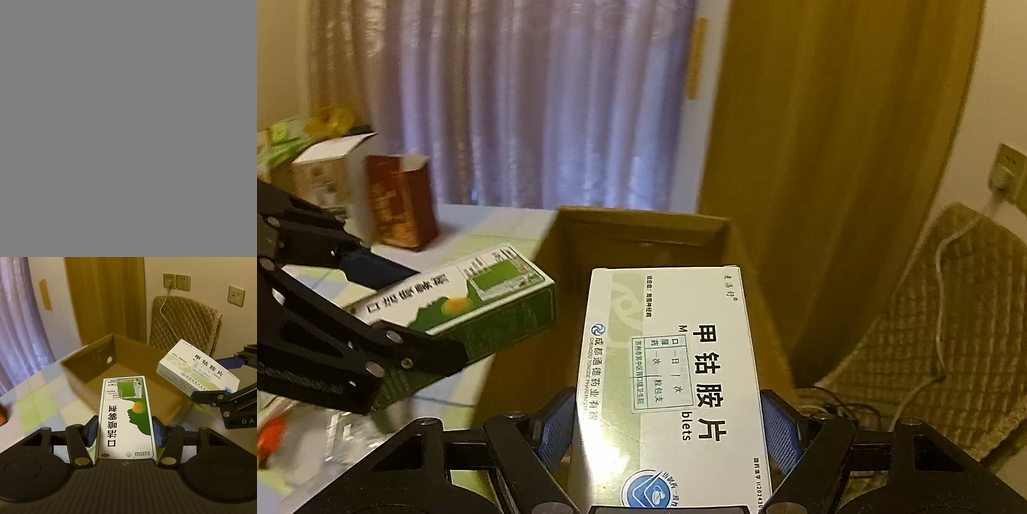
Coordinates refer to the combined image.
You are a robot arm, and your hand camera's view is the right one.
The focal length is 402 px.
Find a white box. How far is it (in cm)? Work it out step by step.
Pixel: (669, 374)
Opposite edges: (577, 387), (759, 392)
Size in the image = √((759 - 577)² + (392 - 387)²) = 182 px
Real size ≈ 6.2 cm
Depth = focal length × real size / size in the image = 402 × 6.2 / 182 = 13.7 cm
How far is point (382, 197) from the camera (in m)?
0.51
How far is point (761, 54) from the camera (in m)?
0.56
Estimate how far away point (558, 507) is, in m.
0.06
